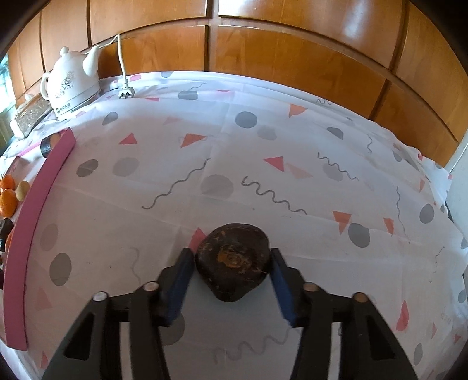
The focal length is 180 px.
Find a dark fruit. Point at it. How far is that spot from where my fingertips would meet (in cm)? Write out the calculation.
Where the fingertips would meet: at (231, 253), depth ≈ 12.9 cm
Dark fruit: at (233, 257), depth ≈ 10.3 cm
Forward = object depth - fingertip depth = 10.3 - 12.9 = -2.6 cm
Right of the fingertips ≈ 0.1 cm
Down from the fingertips ≈ -0.5 cm
Total distance = √(forward² + right² + down²) = √((-2.6)² + 0.1² + (-0.5)²) = 2.6 cm
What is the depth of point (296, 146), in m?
0.216
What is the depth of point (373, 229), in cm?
15.0
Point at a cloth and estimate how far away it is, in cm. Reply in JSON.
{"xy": [204, 152], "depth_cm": 19.2}
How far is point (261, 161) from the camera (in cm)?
19.1
